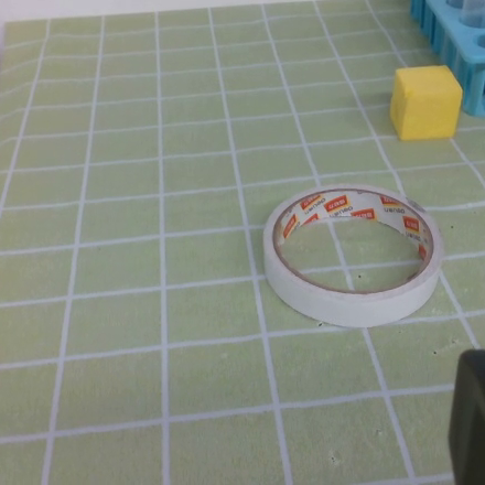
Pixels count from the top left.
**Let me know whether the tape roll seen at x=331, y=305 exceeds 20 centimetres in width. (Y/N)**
N

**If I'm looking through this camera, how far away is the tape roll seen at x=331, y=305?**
Depth: 336 millimetres.

